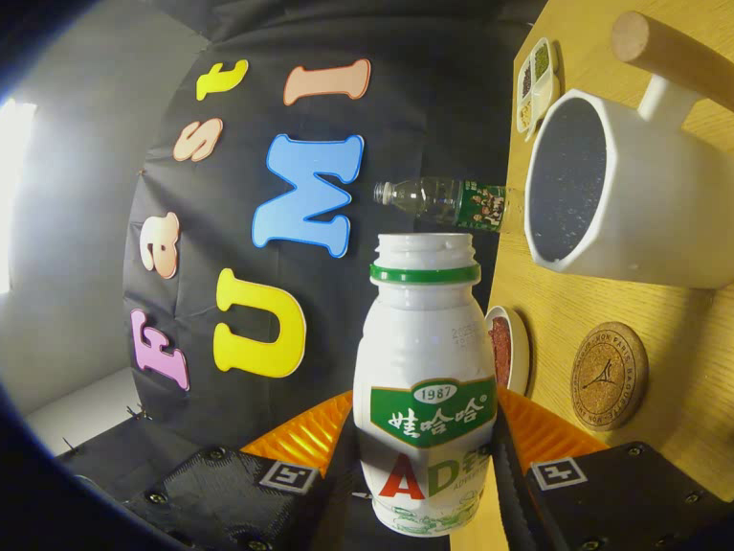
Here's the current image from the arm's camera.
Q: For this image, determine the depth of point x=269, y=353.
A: In this image, the depth of point x=269, y=353 is roughly 86.1 cm.
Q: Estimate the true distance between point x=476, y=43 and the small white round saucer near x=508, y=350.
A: The small white round saucer near x=508, y=350 lies at a distance from point x=476, y=43 of about 100.6 cm.
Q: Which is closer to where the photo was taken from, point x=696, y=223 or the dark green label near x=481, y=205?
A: Between point x=696, y=223 and the dark green label near x=481, y=205, the one closer to the camera is point x=696, y=223.
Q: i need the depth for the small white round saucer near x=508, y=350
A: In this image, the depth of the small white round saucer near x=508, y=350 is roughly 35.1 cm.
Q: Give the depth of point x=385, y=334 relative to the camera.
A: The estimated depth of point x=385, y=334 from the camera is 10.3 cm.
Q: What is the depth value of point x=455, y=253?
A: Relative to the camera, point x=455, y=253 sits at a depth of 9.9 cm.
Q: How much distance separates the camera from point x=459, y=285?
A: In camera coordinates, point x=459, y=285 has a depth of 9.9 cm.
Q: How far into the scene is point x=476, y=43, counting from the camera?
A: The camera's distance to point x=476, y=43 comes out to 67.7 cm.
